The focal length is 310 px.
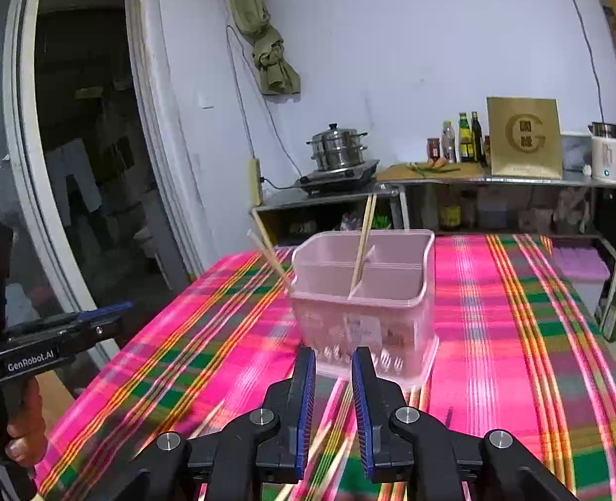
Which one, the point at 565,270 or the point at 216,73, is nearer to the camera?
the point at 565,270

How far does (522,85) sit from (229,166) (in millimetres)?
1502

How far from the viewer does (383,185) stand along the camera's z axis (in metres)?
1.223

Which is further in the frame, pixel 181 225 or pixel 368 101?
pixel 368 101

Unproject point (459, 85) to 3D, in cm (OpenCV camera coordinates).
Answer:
(72.8, -85.3, 123.0)

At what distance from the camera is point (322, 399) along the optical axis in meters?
0.302

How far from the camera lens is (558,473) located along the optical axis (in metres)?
0.130

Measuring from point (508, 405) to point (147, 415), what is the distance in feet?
1.416

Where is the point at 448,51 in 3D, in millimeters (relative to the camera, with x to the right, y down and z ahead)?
(673, -1029, 1176)

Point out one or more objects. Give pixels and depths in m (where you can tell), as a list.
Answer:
- pink utensil holder (363, 290)
- gold box (524, 137): 0.850 m

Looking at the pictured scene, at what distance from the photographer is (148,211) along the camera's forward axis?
1873 mm

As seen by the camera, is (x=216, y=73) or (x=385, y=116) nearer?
(x=216, y=73)

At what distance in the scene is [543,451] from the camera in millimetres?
157

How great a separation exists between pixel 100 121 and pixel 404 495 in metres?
3.344

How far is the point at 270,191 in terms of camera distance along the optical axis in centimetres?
163.1

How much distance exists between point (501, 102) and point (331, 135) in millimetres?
767

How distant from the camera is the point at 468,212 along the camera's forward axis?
1358mm

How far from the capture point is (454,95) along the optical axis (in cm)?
126.7
